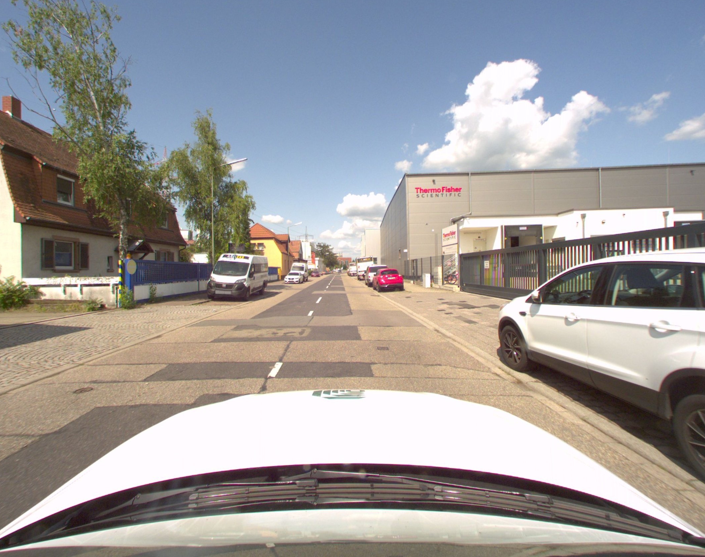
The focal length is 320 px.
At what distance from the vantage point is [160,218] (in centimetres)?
1425

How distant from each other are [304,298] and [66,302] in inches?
396

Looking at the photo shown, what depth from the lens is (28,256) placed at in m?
12.8

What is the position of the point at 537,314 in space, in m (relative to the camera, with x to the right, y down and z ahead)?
(2.39, 0.45, 4.36)

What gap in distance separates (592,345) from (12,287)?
18.6 meters

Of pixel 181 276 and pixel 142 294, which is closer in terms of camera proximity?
pixel 142 294

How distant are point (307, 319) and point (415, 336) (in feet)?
12.0

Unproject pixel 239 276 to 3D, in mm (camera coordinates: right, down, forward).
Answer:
(-5787, -110, 16100)

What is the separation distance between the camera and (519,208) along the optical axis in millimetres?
31813

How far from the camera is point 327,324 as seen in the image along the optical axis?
8770mm

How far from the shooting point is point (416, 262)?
2739 cm

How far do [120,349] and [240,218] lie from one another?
16.1 meters

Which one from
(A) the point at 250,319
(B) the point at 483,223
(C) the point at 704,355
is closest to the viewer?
(C) the point at 704,355

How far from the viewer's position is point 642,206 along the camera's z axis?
103 ft

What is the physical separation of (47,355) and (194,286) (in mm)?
13543

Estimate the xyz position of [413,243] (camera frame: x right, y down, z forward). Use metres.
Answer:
(5.95, -3.47, 32.09)

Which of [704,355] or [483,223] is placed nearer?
[704,355]

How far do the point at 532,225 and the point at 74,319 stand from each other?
30818 mm

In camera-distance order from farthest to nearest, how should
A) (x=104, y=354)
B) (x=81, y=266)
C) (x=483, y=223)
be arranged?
(x=483, y=223), (x=81, y=266), (x=104, y=354)

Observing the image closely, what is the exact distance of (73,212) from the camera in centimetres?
1492

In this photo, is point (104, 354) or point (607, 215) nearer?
point (104, 354)

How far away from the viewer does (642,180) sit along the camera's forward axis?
103 ft

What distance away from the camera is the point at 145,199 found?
535 inches
